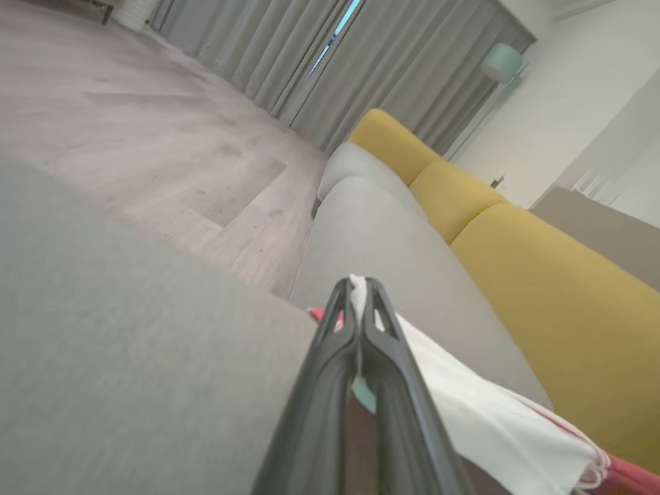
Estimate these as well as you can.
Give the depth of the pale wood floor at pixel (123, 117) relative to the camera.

~4.5 feet

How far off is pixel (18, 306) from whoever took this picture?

~0.6 feet

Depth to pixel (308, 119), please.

~11.3 feet

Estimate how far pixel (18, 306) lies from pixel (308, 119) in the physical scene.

~11.6 feet

